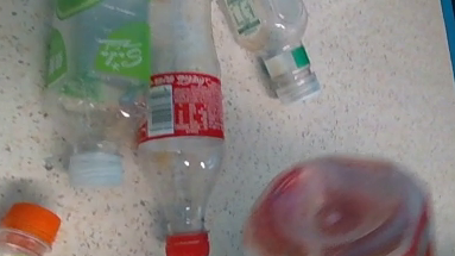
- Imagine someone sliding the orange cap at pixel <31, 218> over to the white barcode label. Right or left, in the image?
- right
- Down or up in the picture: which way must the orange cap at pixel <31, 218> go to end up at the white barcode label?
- up
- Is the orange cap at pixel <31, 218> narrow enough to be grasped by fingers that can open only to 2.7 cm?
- yes
